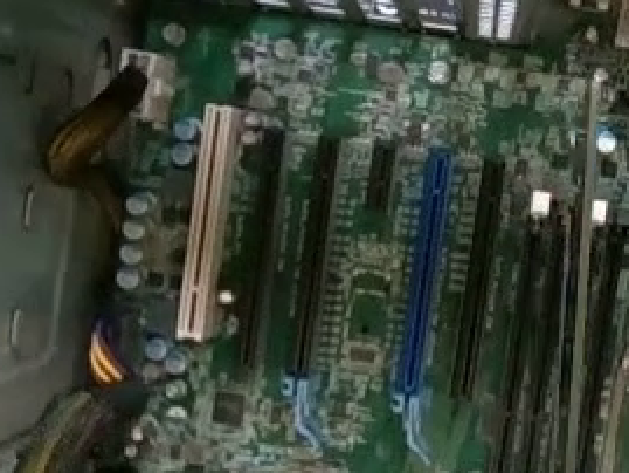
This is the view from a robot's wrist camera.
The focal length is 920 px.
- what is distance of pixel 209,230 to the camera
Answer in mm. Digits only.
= 349
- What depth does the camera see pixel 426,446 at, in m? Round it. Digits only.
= 0.35
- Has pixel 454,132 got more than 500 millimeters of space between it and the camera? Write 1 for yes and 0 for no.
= 0
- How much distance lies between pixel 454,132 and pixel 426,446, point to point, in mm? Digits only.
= 119
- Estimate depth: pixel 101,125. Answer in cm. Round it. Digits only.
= 30
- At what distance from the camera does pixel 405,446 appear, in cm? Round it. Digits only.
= 35
